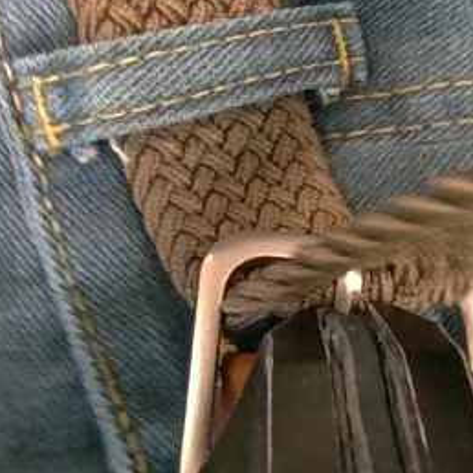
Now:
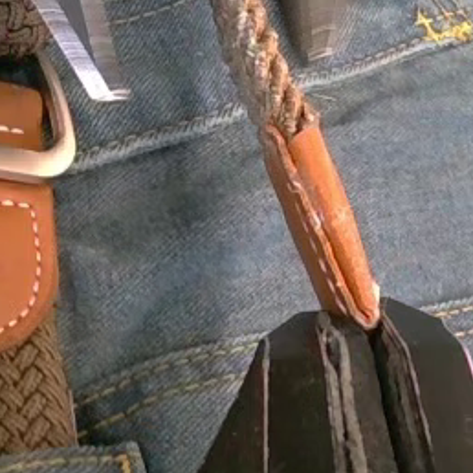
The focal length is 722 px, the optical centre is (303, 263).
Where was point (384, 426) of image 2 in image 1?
on the gripper
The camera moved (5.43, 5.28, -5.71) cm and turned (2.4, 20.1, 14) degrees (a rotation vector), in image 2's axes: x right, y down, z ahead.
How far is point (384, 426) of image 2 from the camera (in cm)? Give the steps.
Match in image 1: it moves with the camera, so can't triangulate
Estimated depth ≈ 7.0 cm
